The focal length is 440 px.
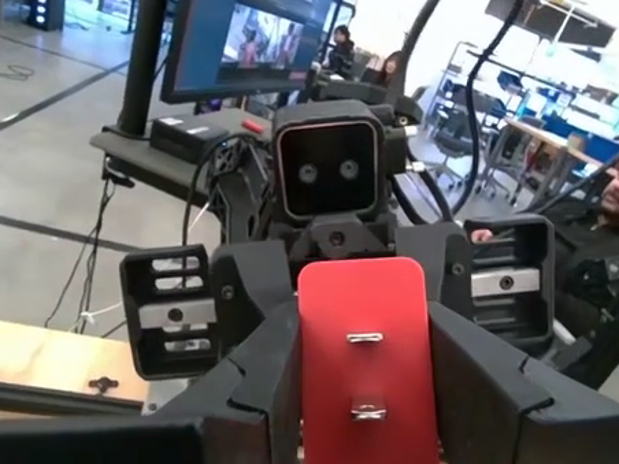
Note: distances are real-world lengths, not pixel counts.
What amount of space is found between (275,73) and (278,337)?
1.074 metres

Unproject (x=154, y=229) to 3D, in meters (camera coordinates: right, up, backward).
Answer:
(-0.876, 0.014, -2.518)

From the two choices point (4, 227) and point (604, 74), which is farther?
point (604, 74)

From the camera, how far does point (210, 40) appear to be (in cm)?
74.4

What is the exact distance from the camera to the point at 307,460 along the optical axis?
0.283 ft

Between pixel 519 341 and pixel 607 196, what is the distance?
1.672 meters

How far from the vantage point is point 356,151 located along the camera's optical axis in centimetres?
19.8

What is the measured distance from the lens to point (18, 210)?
2.296 metres

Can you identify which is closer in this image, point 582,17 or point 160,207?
point 160,207

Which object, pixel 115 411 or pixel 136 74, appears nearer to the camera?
pixel 115 411

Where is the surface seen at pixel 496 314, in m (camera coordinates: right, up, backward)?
(0.085, -0.037, -0.198)

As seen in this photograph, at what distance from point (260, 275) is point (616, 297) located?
1.432ft

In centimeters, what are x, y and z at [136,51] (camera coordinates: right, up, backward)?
(-31.8, 33.2, -82.2)

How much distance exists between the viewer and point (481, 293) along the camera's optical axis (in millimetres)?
197

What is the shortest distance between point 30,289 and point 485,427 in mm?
2136

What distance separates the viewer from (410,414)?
0.086 m

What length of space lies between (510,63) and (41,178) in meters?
4.858

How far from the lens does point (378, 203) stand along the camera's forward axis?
20.7cm

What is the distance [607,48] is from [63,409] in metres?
5.550

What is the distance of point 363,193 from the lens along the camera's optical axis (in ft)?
0.674

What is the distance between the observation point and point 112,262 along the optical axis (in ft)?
7.031

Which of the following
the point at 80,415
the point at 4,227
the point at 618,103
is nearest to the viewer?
the point at 80,415

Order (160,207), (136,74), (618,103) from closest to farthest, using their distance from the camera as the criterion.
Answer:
(136,74), (160,207), (618,103)
